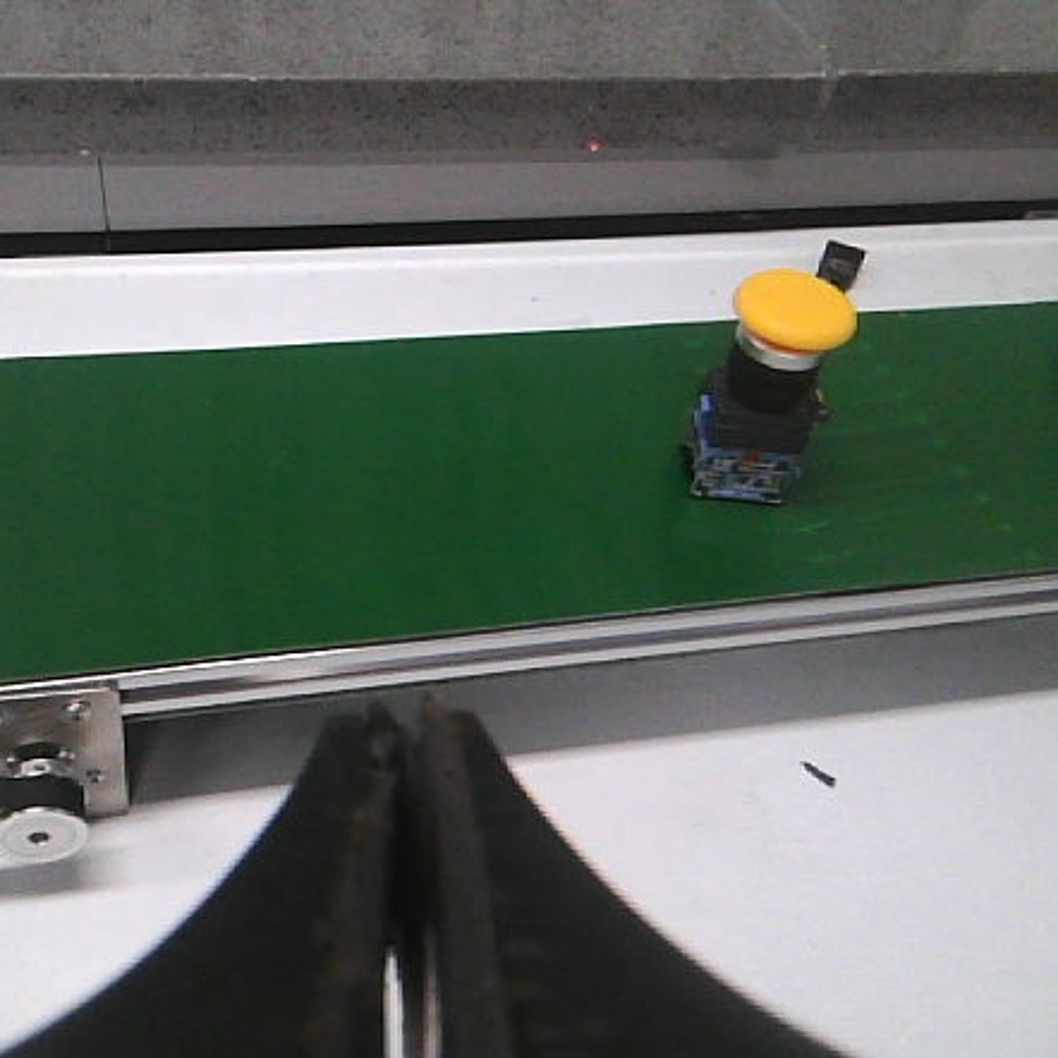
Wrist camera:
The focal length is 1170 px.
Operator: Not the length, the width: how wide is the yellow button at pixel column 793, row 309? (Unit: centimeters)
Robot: 3.7 centimeters.
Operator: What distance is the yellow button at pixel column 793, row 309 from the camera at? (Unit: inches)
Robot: 14.5 inches.
